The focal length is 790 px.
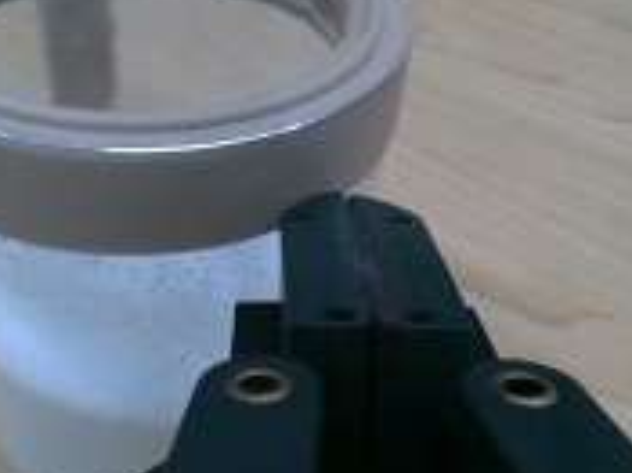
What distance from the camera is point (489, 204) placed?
0.227 m

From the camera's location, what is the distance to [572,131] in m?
0.257

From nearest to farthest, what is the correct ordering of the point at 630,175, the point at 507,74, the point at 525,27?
1. the point at 630,175
2. the point at 507,74
3. the point at 525,27

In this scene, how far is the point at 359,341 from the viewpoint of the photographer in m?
0.080

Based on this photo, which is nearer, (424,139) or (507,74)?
(424,139)

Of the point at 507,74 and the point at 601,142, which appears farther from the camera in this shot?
the point at 507,74

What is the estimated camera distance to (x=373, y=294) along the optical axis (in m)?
0.088

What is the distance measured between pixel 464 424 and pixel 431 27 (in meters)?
0.244

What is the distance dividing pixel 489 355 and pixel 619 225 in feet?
0.524

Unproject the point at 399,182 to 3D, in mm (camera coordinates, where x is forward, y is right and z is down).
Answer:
(229, 24, -16)

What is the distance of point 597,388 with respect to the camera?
0.185m

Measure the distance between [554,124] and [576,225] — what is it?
1.86 inches

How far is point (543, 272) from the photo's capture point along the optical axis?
21.0cm

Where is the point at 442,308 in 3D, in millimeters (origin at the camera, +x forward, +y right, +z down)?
(83, 13, 8)

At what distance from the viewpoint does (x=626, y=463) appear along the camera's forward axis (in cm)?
6.4

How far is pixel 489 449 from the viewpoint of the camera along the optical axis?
6.7 cm

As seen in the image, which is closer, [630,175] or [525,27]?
[630,175]

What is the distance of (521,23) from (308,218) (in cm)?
22.9

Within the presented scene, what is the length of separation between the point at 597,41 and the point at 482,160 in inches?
3.81

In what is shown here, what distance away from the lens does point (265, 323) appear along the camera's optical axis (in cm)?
9.2

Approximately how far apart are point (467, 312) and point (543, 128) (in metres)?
0.189

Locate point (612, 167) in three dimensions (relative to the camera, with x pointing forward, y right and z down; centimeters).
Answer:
(24.6, 9.1, -2.1)

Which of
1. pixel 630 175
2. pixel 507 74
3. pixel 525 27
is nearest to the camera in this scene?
pixel 630 175
